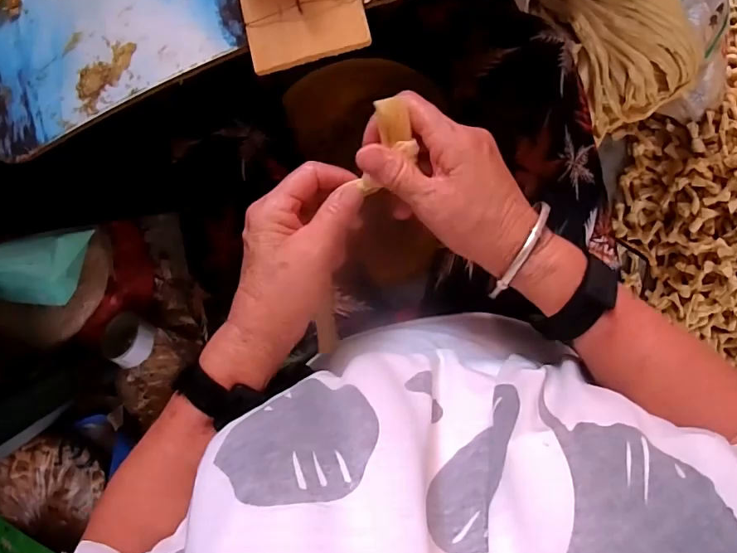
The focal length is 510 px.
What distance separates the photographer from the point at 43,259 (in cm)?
57.4

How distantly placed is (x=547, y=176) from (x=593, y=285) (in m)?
0.162

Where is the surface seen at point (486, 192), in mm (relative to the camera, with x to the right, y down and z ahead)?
(68, -49, 289)

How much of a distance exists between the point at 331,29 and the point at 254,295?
0.552 ft

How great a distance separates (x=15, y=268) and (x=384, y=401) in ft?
1.887

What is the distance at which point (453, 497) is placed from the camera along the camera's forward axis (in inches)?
8.53

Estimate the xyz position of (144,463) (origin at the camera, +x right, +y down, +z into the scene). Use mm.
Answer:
(-142, 118, 287)

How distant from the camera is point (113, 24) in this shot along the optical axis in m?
0.295

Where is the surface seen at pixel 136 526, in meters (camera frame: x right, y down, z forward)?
(-0.146, 0.157, 0.271)

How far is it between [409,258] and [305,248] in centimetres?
33.3

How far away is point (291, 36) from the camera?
0.283m

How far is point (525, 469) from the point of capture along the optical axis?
0.641 ft

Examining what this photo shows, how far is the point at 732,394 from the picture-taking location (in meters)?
0.258

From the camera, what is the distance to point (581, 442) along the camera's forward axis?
0.197 m

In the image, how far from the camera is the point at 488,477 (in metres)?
0.219

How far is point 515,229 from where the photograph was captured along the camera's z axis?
286 millimetres

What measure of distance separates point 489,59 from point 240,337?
0.321 meters
